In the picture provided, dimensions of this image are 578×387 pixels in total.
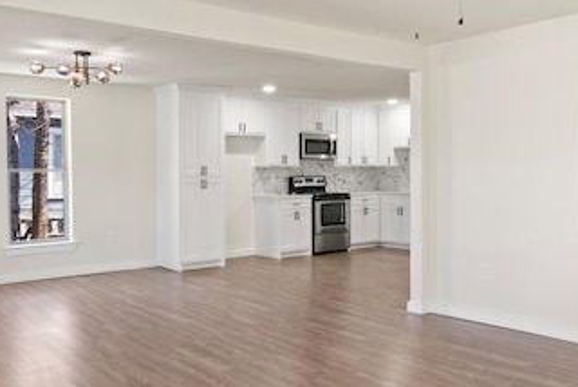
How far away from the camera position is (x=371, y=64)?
16.7ft

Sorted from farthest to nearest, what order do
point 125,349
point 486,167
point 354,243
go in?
point 354,243, point 486,167, point 125,349

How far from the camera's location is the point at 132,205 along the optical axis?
7.95 m

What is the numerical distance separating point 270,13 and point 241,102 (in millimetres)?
4574

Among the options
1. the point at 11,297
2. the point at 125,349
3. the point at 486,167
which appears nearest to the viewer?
the point at 125,349

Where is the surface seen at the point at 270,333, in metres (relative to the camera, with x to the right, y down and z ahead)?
(-0.16, 1.14, 4.83)

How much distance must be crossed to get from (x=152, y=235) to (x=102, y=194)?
938mm

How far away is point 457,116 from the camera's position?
5368 mm

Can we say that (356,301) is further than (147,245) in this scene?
No

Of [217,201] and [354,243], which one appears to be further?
[354,243]

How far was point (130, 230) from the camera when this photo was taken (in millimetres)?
7961

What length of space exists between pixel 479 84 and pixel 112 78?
170 inches

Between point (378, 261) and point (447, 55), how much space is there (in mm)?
3946

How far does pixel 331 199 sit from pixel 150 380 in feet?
19.5

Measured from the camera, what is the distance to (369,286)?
680 cm

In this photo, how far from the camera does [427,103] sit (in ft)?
18.2

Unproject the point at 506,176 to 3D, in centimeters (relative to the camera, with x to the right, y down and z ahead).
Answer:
(184, -15, 503)

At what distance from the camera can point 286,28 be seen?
4448mm

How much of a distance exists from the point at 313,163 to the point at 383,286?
3.59 metres

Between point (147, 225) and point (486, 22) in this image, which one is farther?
point (147, 225)

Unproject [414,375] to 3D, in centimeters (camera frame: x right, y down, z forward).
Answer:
(81, 117, 385)

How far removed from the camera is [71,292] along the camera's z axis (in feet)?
21.2

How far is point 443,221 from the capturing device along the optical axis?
553 centimetres
